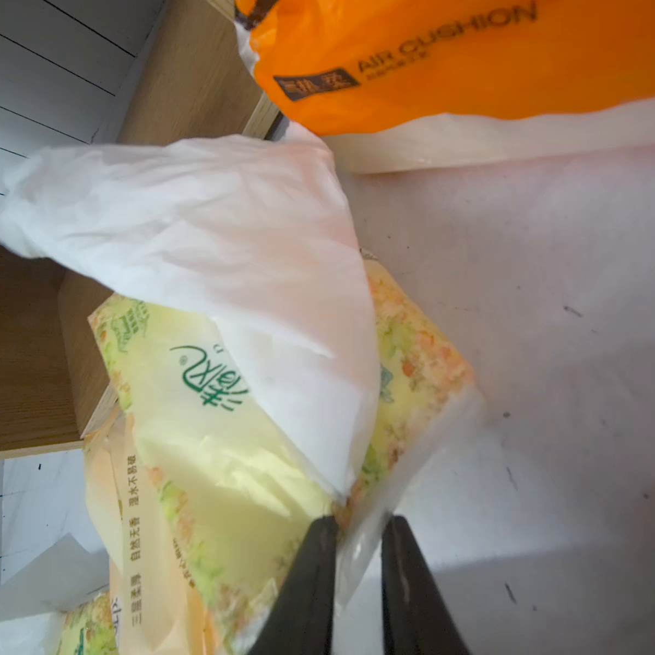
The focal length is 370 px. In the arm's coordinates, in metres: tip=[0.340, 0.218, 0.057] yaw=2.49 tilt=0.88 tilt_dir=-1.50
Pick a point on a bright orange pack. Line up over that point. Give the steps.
Bright orange pack: pixel (428, 83)
Spot straight below the gripper: (363, 536)
Offset right in the image ≈ 0.025 m
Offset up in the image ≈ 0.104 m
Image right, in the arm's axes = (cos(yaw), sin(yaw)) = (cos(2.49), sin(2.49)) = (-0.795, 0.606)
Image up, in the arm's axes = (-sin(yaw), cos(yaw)) = (-0.606, -0.795)
Move = offset right × image right + offset up × image up = 0.025 × (-0.795, 0.606) + 0.104 × (-0.606, -0.795) = (-0.083, -0.068) m
Goal = tip + move = (0.340, 0.218) + (-0.083, -0.068) = (0.257, 0.150) m
Length of the move = √((-0.083)² + (-0.068)²) = 0.107 m
Lined up already (within 0.02 m)? 0.107 ≥ 0.02, so no
